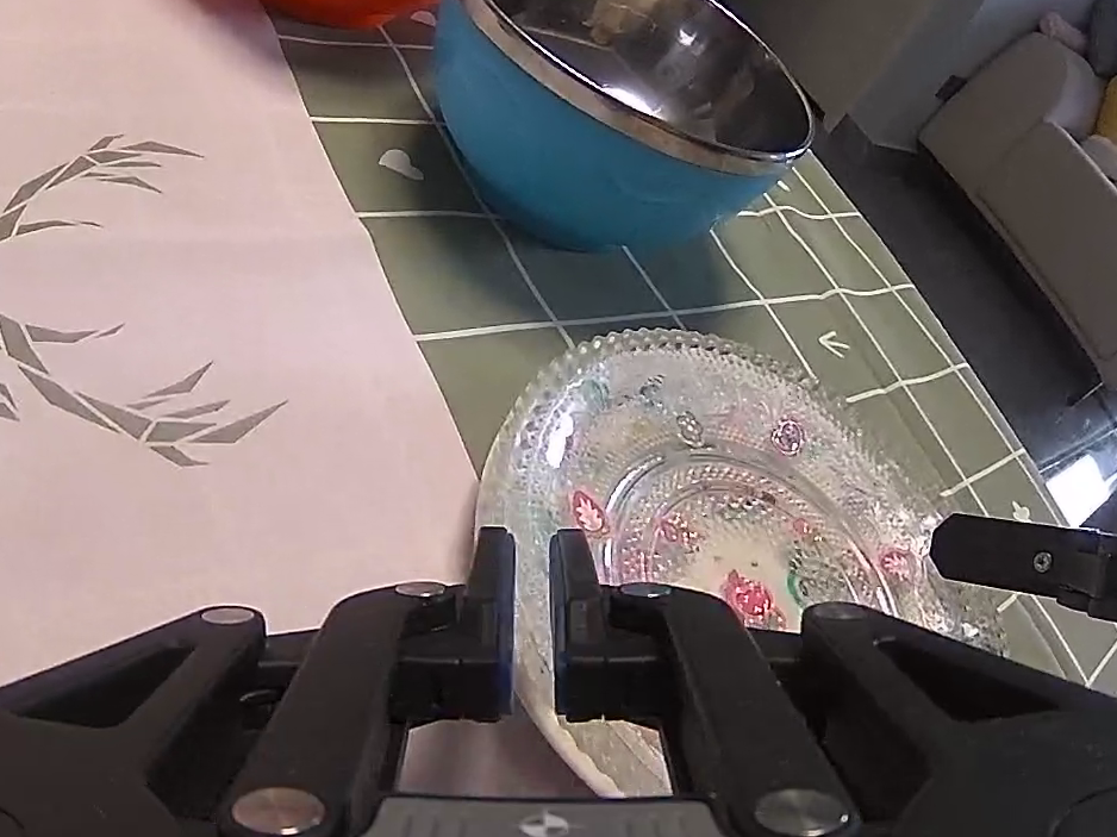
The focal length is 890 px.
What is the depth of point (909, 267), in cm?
218.8
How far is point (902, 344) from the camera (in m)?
0.359
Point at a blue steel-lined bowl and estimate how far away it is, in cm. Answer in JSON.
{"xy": [607, 102], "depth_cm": 22.5}
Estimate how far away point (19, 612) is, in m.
0.143
